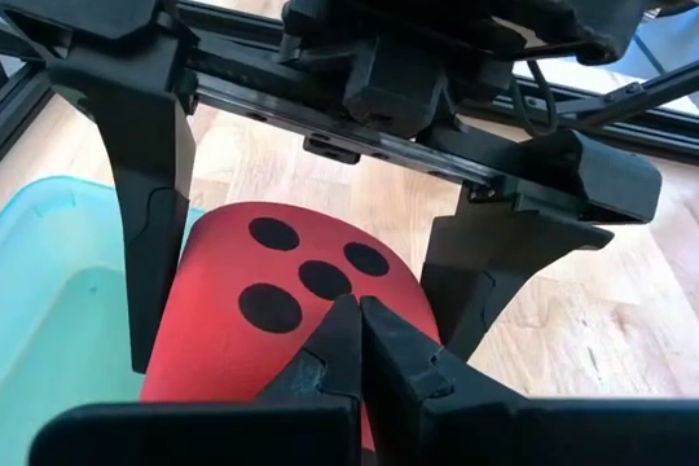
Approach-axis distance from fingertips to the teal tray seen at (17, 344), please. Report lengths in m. Estimated 0.051 meters.
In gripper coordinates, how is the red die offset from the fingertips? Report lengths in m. The fingertips need to go 0.022 meters to the left, 0.009 meters up and 0.013 meters forward.
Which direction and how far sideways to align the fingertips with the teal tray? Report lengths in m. Looks like 0.136 meters to the left.
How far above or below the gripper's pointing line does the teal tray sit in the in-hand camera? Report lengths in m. I'd say 0.047 meters down.
